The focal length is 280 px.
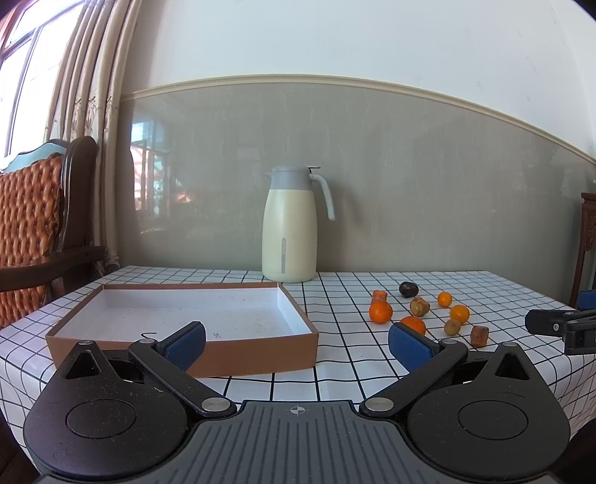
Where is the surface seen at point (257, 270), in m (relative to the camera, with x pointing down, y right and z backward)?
(0.038, -0.117, -0.796)

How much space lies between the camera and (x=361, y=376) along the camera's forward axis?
0.295 metres

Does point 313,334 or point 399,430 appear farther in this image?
point 313,334

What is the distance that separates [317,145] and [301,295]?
0.425 metres

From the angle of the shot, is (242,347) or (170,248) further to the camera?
(170,248)

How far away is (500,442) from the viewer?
0.125ft

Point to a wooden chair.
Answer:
(33, 220)

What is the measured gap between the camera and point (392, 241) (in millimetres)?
791

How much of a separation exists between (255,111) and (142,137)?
1.202 ft

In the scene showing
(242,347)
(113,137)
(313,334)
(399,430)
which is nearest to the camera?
(399,430)

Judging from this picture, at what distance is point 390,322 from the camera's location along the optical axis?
0.441m

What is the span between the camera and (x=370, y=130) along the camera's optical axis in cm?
73.3

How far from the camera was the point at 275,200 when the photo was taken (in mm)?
635

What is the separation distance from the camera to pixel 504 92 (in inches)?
28.04

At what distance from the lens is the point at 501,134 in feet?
2.404

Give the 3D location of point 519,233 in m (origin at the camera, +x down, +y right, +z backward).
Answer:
(-0.090, 0.824, -0.798)

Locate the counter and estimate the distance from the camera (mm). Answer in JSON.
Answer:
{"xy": [335, 357], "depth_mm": 336}

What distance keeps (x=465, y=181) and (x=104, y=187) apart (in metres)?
1.138

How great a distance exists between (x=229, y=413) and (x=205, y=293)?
1.424 ft
